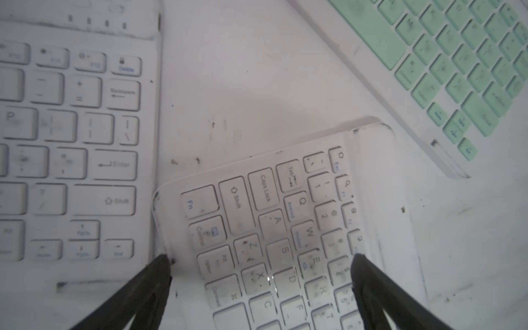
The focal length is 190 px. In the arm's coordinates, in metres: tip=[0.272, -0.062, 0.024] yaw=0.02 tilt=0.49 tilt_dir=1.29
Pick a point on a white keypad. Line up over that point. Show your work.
White keypad: at (288, 170)
Where the gripper would land: (258, 253)
Error right in the picture: about 0.018 m
Error up in the picture: about 0.046 m
Picture right, in the arm's axes = (cos(yaw), sin(yaw)) = (cos(0.02), sin(0.02)) = (1.000, 0.020)
Picture up, in the arm's axes = (-sin(yaw), cos(yaw)) = (-0.020, 1.000)
Move = error right * picture right + error up * picture up = 0.018 * (1.000, 0.020) + 0.046 * (-0.020, 1.000) = (0.017, 0.046) m
New position = tip + move = (0.272, -0.062) + (0.017, 0.046) = (0.289, -0.016) m
Length of the move = sqrt(0.017^2 + 0.046^2) = 0.049 m
Lined up before moving (within 0.02 m)? 0.049 >= 0.02, so no
